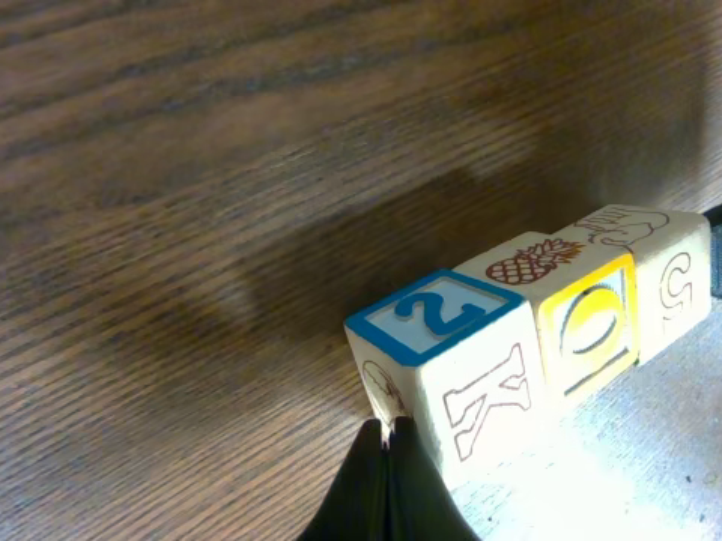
[INFO] the spot at pixel (605, 152) compared to the spot at pixel (372, 33), nearer: the spot at pixel (372, 33)
[INFO] the spot at pixel (695, 426) distance from lens: 0.195 meters
[INFO] nearer to lens (the spot at pixel (373, 471) / the spot at pixel (260, 235)): the spot at pixel (373, 471)
